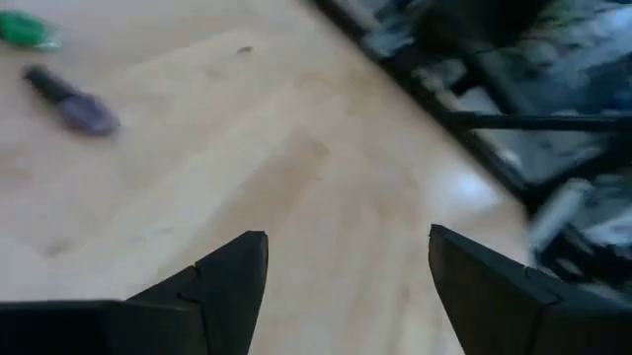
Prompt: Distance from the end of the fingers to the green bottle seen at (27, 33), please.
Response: About 27.8 centimetres

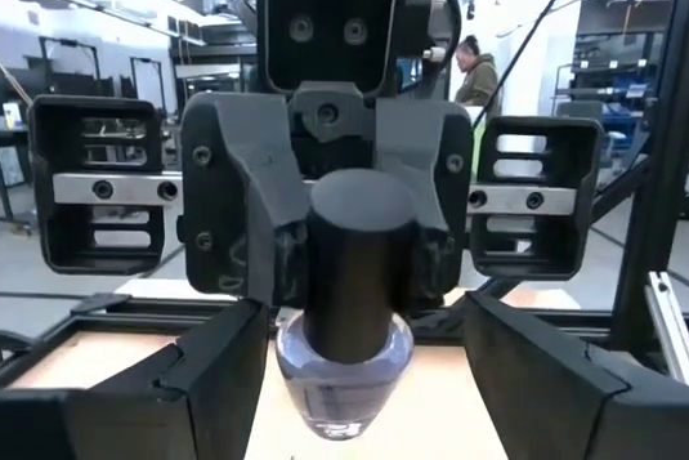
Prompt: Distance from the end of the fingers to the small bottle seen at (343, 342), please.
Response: About 4.1 centimetres

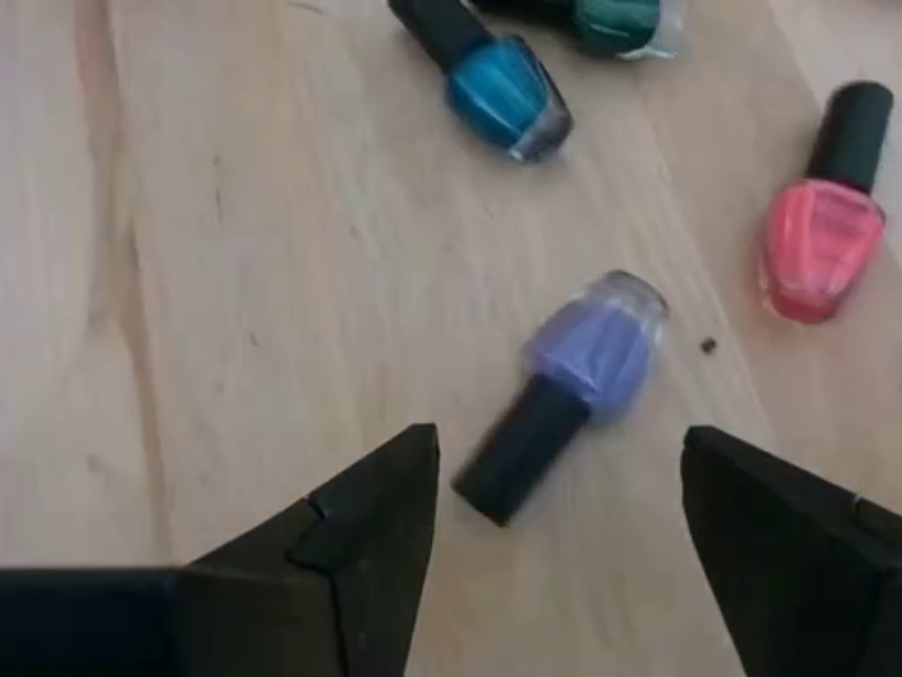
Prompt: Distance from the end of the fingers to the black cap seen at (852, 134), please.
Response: About 11.4 centimetres

